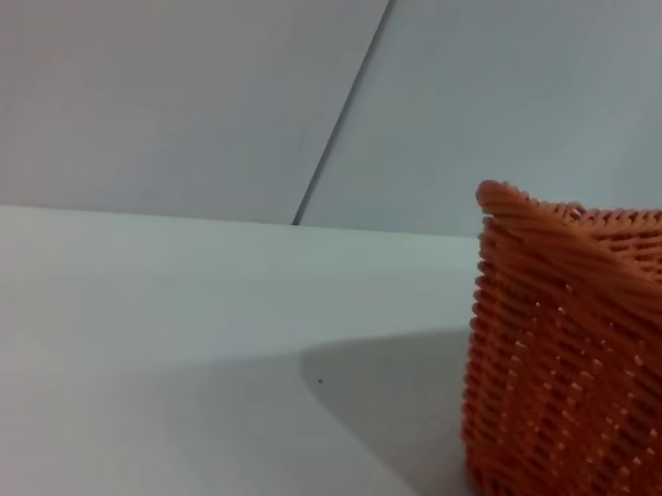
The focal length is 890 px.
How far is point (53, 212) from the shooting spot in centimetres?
36.4

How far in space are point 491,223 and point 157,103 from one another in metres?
0.161

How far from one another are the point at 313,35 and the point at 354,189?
0.103 metres

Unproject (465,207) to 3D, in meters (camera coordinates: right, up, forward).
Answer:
(0.083, 0.025, 0.551)

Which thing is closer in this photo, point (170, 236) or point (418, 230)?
point (170, 236)

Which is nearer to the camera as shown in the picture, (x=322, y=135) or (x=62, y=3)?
(x=62, y=3)

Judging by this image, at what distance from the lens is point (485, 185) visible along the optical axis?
0.275m

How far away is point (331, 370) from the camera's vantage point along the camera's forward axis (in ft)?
1.112

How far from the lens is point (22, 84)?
32.6cm

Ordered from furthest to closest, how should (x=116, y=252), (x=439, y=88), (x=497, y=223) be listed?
(x=439, y=88) > (x=116, y=252) > (x=497, y=223)

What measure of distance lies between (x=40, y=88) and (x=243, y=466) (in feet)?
0.535

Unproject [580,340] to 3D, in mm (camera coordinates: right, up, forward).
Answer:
(70, -26, 251)

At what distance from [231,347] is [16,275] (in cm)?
7.8

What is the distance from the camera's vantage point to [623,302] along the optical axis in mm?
235

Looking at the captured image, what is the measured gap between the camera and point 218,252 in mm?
395

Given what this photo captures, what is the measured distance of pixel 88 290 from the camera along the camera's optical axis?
1.046 feet

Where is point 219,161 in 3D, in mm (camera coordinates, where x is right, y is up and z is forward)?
(-51, 39, 406)

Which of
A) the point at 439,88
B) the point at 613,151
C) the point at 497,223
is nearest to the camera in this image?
the point at 497,223

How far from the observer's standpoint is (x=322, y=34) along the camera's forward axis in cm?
39.9

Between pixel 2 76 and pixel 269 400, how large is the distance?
14.9cm

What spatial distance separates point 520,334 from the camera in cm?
26.9

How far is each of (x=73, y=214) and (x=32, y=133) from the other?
0.138 feet

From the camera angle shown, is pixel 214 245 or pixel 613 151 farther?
pixel 613 151
